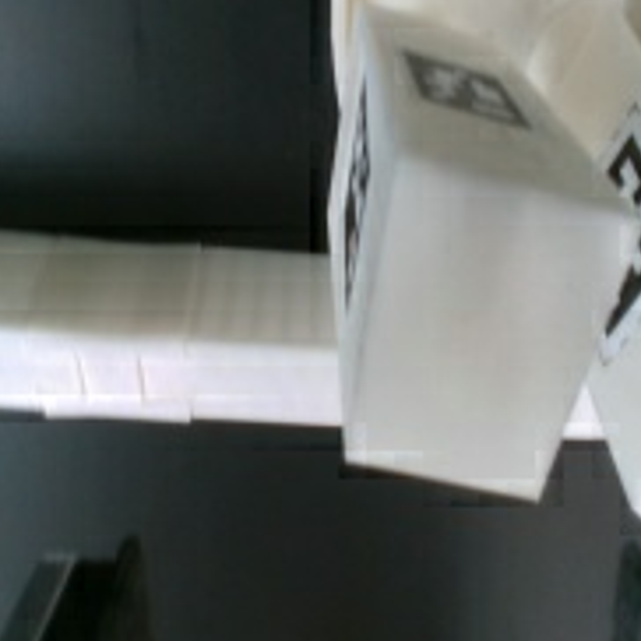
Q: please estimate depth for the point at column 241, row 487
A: 26 centimetres.
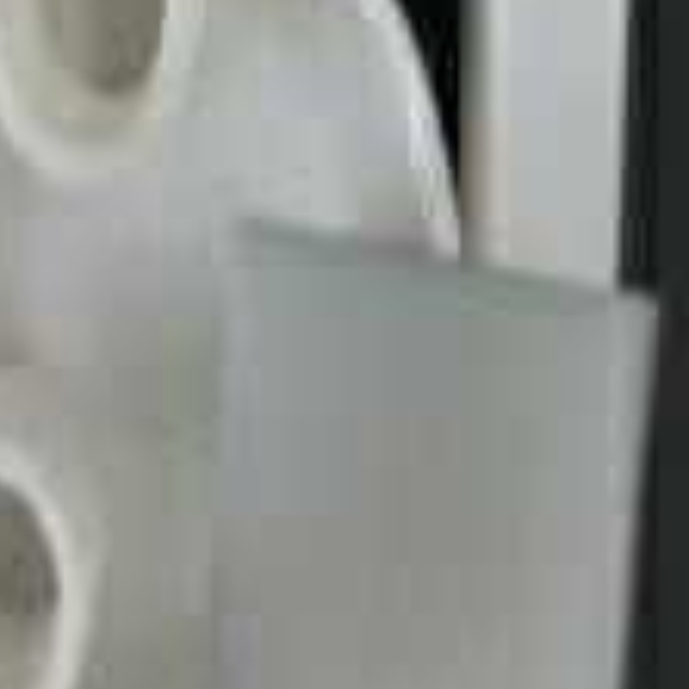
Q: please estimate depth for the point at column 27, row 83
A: 15 centimetres.
